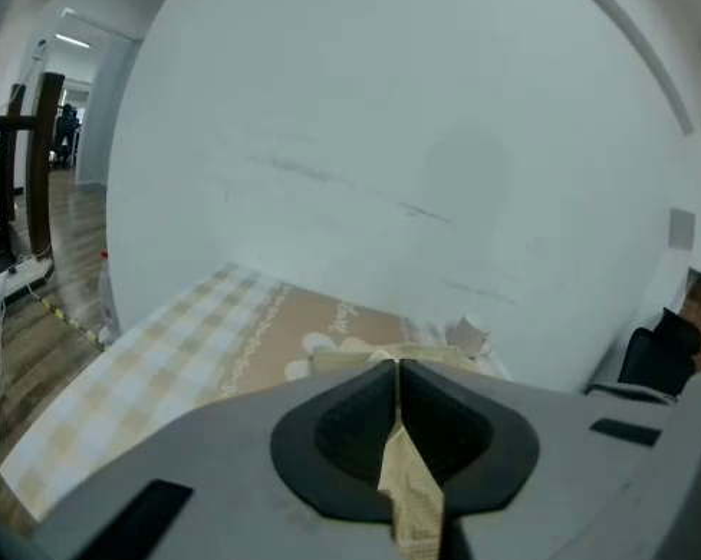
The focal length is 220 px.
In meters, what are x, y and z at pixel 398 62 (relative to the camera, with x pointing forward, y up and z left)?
(0.332, 0.478, -0.084)

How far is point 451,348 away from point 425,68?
0.667m

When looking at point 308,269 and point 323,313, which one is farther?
point 308,269

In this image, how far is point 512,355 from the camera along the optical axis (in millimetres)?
643

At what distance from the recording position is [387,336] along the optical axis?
1.632ft

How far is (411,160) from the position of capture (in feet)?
1.394

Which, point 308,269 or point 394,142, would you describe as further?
point 308,269

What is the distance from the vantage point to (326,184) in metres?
0.466

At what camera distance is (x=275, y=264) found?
1.828 ft

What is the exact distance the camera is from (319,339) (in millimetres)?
432

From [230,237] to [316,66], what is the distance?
459 mm

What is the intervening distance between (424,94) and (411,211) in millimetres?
277

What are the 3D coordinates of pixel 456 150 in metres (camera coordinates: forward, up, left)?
(0.402, 0.299, -0.234)

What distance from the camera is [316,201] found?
48.4 cm

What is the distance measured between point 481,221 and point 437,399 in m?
0.525

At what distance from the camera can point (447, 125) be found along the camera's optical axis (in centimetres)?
38.1

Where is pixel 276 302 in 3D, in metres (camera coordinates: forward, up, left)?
(0.491, -0.051, 0.167)

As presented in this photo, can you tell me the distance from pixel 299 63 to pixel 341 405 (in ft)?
1.986

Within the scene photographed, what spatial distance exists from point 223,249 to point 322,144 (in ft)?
1.211

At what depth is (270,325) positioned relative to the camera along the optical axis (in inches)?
16.80
